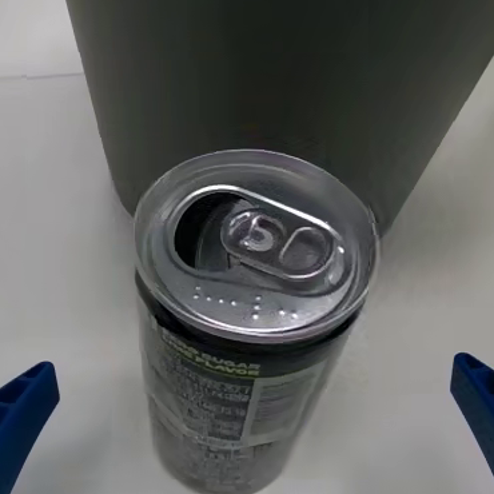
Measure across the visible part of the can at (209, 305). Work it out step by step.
Actual size ≈ 4.7 cm
Edge pixels: (136, 271), (333, 364)
Size in the image = √((333 - 136)² + (364 - 271)²) = 218 px
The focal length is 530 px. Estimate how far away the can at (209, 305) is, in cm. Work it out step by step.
Depth = focal length · actual size / size in the image = 530 · 4.7 / 218 = 11.4 cm
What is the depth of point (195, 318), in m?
0.099
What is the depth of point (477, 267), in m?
0.249
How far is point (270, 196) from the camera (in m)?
0.122
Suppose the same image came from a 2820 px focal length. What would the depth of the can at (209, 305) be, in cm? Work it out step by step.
Depth = focal length · actual size / size in the image = 2820 · 4.7 / 218 = 60.8 cm
